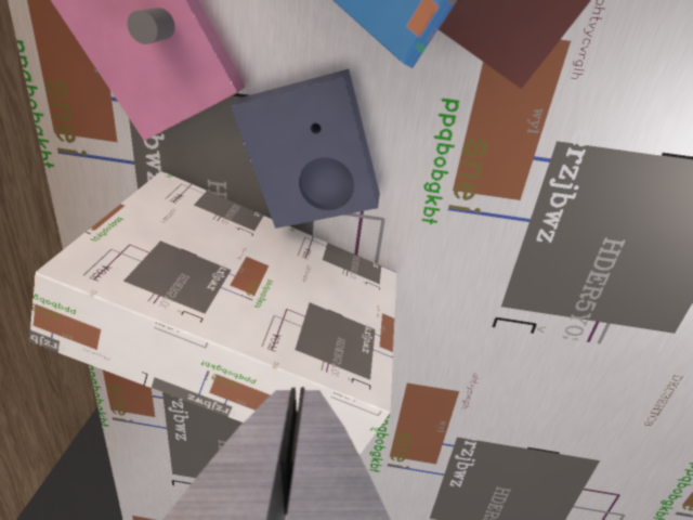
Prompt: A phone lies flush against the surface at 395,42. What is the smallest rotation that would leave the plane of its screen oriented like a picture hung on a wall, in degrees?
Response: 45

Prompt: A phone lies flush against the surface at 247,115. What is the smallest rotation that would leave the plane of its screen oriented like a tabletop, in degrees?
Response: 0

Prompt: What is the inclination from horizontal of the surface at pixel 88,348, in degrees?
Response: 0

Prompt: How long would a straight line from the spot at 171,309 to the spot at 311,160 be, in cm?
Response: 13

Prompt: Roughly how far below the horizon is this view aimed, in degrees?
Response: 59

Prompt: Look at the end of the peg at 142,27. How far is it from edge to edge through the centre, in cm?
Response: 2

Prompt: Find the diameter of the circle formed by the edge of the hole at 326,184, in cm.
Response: 4

